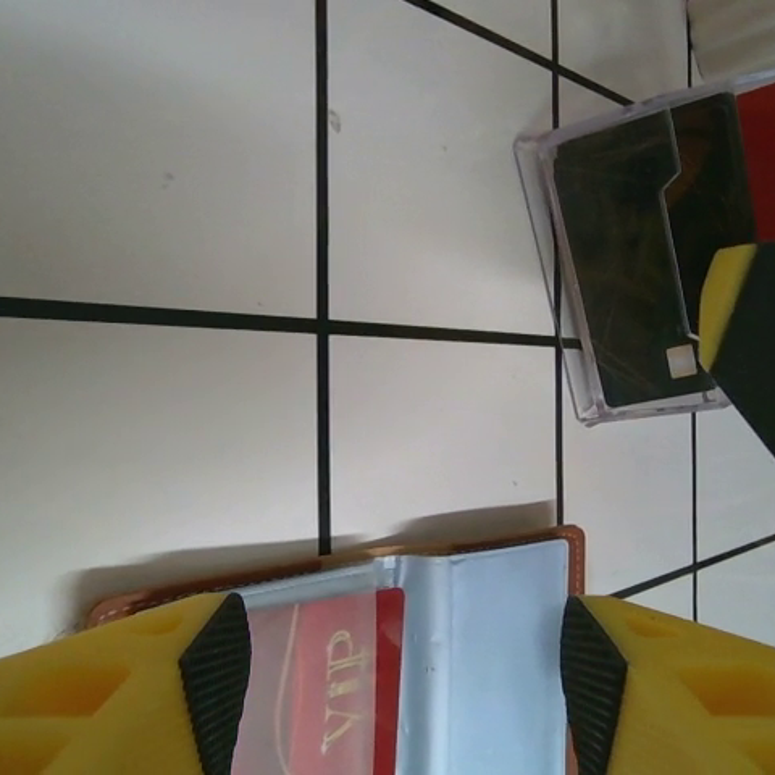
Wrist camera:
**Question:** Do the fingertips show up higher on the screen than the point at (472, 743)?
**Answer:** yes

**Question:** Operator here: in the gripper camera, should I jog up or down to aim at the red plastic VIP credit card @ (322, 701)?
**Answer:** down

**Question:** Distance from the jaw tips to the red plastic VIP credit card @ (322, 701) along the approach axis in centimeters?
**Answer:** 3.6

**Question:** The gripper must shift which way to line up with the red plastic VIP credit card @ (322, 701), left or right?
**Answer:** left

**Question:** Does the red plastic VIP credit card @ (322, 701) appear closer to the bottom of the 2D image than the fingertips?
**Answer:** yes

